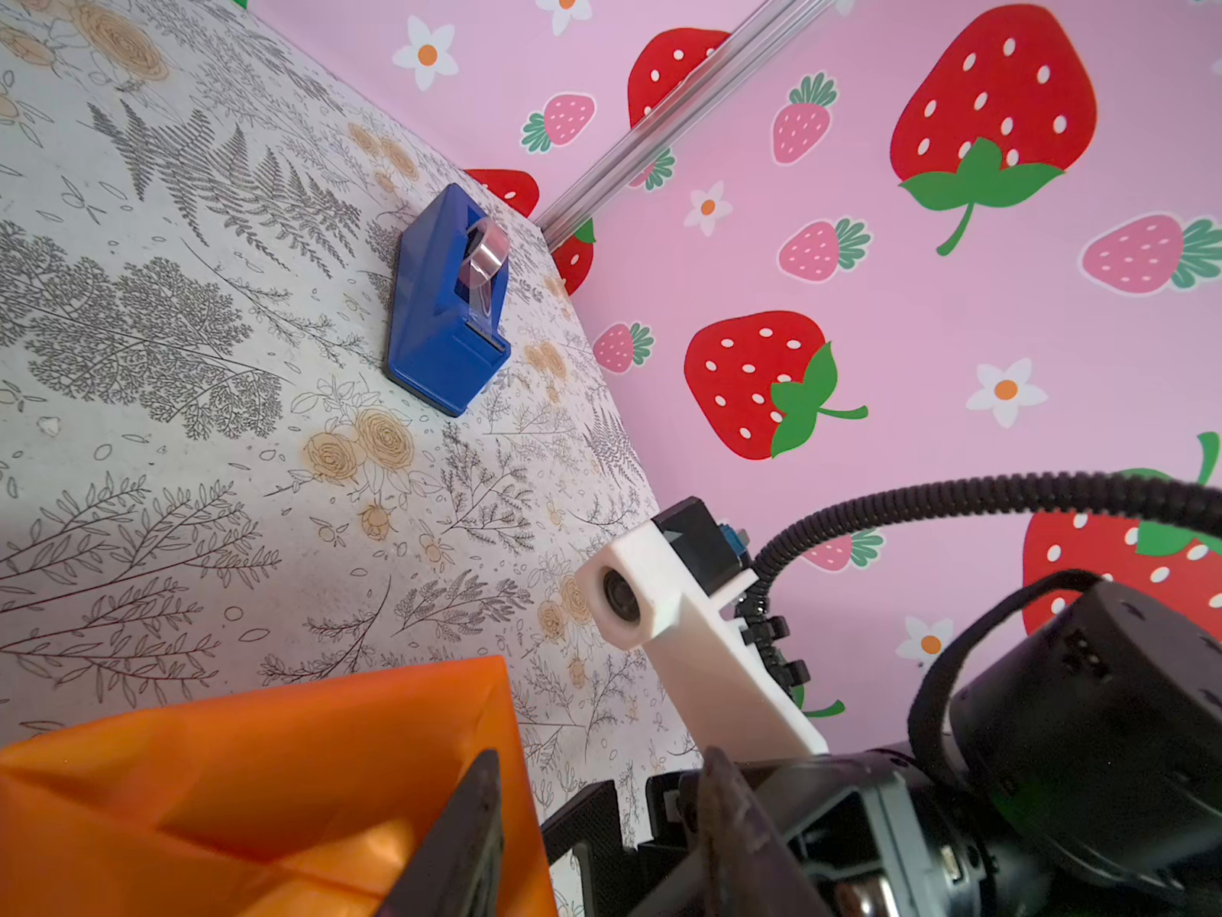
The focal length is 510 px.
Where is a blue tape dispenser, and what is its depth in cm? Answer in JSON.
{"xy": [448, 354], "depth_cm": 32.2}
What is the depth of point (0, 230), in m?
0.192
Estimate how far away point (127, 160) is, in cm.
24.6
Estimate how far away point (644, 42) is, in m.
0.566
